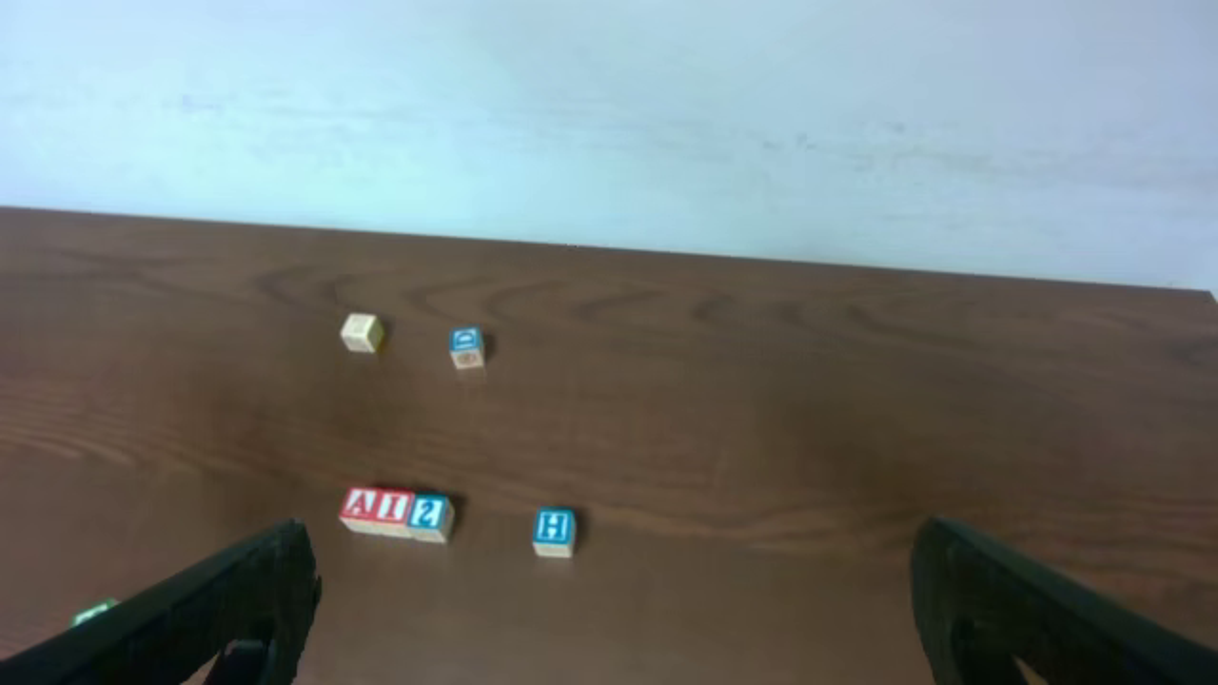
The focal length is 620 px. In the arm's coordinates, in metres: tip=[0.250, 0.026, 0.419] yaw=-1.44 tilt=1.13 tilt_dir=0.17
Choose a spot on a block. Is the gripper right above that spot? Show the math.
Block: pixel (556, 520)
Where the gripper would land: below the picture
Offset right in the picture ≈ -0.068 m
Offset up in the picture ≈ 0.182 m
Picture right, in the arm's axes = (cos(yaw), sin(yaw)) = (cos(-1.44), sin(-1.44)) = (0.130, -0.991)
Picture up, in the arm's axes = (-sin(yaw), cos(yaw)) = (0.991, 0.130)
Move = offset right * picture right + offset up * picture up = -0.068 * (0.130, -0.991) + 0.182 * (0.991, 0.130) = (0.172, 0.091) m
Goal = tip + move = (0.250, 0.026) + (0.172, 0.091) = (0.422, 0.117) m
Length of the move = sqrt(0.172^2 + 0.091^2) = 0.195 m
Lined up (within 0.02 m)? 0.195 >= 0.02, so no
